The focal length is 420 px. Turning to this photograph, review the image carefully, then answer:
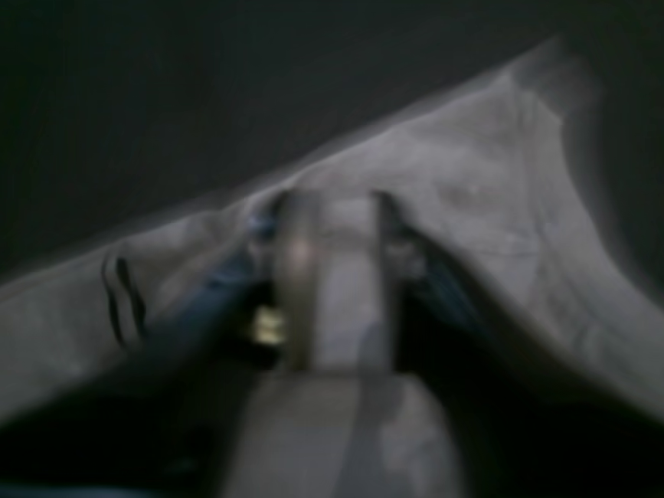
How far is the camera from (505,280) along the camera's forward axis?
0.215 meters

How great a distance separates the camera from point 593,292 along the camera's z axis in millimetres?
208

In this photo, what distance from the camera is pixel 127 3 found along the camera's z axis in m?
0.299

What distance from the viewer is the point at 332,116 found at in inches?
10.56

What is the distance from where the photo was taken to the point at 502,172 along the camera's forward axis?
0.226m

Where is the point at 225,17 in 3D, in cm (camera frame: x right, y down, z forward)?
(-7.2, -15.7, 28.8)

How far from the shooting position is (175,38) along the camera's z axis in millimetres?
291

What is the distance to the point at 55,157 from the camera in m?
0.288

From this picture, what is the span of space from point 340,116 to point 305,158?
0.116ft

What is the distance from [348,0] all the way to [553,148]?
0.163 metres

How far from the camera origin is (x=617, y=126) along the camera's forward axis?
244mm

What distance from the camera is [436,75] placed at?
26.4 centimetres

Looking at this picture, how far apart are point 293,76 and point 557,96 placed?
0.165 m

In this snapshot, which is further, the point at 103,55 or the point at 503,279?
the point at 103,55

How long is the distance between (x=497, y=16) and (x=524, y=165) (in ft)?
0.358

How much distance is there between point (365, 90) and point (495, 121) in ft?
0.273

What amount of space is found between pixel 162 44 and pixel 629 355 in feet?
1.105

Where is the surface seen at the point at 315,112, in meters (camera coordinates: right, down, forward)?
(-0.011, -0.087, 0.270)

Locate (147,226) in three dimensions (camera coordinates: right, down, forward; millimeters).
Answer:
(-113, -14, 261)
